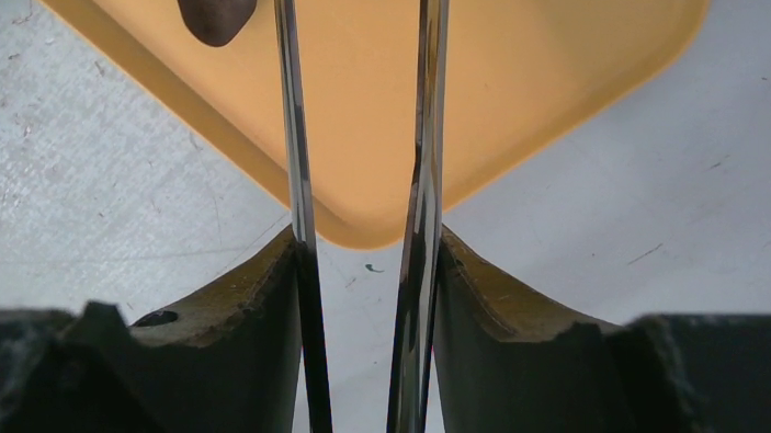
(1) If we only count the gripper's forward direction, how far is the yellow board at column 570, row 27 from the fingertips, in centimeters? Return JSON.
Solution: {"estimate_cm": 11.1}
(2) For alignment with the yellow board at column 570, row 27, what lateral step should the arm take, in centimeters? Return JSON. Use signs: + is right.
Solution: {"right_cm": 9.7}
